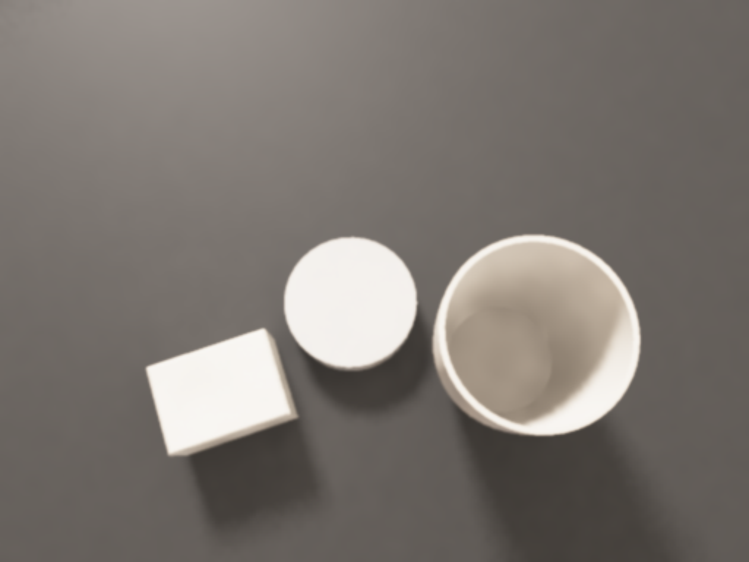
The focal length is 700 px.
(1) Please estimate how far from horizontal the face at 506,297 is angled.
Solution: 76 deg
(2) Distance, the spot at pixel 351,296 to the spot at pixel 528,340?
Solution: 8.6 centimeters
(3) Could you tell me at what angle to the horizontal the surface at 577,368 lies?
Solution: 80 deg
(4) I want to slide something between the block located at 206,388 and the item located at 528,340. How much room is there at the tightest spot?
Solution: 6.5 centimeters
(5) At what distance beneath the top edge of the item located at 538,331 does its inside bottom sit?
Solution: 8.0 centimeters
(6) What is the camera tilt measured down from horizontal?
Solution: 77 deg
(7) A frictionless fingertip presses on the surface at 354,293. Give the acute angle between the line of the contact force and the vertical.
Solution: 0 deg
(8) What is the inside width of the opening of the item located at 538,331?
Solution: 6.8 centimeters
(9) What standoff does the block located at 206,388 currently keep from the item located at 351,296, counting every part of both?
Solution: 1.0 centimeters
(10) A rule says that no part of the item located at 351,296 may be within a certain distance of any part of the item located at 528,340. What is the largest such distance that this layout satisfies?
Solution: 1.4 centimeters
